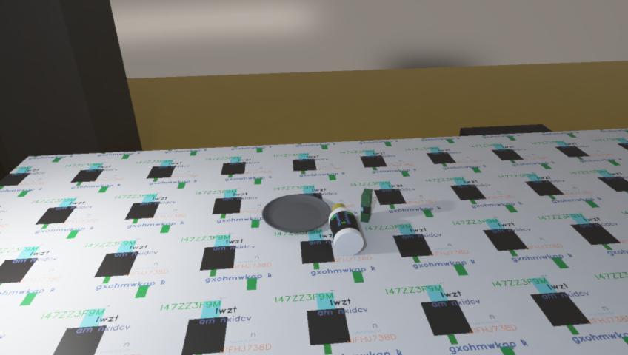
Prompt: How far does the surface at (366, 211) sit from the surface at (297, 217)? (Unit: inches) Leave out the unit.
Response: 6.2

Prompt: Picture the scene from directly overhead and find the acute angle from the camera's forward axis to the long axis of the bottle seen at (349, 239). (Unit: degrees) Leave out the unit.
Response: 5

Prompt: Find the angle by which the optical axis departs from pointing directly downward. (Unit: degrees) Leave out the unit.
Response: 62

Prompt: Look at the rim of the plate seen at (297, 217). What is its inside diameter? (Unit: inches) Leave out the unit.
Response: 5.9

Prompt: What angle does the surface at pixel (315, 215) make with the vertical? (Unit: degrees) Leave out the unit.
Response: 90

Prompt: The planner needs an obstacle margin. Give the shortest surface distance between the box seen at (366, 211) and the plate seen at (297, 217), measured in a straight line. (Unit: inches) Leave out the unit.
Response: 2.7

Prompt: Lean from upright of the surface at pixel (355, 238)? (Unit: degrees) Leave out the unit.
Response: 1

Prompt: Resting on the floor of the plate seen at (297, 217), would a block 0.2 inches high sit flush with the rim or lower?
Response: yes

